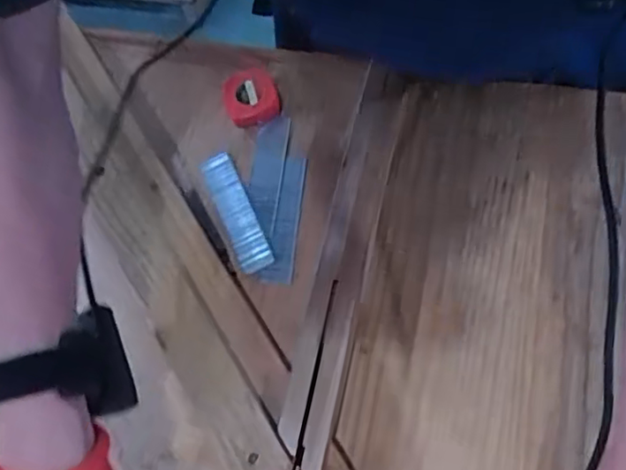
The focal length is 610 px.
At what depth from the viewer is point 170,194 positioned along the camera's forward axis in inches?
20.29

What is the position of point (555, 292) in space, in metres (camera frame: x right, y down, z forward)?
(0.184, 0.044, 0.464)

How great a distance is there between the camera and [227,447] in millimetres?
414

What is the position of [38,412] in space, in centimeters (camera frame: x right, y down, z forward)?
(-14.7, 9.5, 32.3)

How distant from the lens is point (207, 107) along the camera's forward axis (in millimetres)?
553

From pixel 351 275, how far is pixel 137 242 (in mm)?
171

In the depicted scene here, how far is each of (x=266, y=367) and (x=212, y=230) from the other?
0.13 m

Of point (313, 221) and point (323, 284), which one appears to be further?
point (313, 221)

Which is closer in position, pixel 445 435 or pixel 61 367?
pixel 61 367

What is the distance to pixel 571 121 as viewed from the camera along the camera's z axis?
20.11 inches

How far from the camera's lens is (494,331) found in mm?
458

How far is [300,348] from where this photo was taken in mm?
431

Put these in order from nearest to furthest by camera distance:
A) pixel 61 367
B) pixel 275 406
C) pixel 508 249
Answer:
pixel 61 367 → pixel 275 406 → pixel 508 249

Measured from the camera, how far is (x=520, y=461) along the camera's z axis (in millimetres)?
425

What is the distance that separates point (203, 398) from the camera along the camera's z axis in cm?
42.9

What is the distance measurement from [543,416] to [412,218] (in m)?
0.18

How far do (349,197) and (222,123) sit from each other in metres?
0.15

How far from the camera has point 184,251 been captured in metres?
0.48

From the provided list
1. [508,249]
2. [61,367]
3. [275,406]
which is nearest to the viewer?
[61,367]

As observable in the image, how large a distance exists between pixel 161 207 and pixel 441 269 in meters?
0.23

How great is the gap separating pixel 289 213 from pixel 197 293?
0.11 metres

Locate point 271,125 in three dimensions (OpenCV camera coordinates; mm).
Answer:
(-37, -98, 544)

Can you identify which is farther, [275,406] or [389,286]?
[389,286]
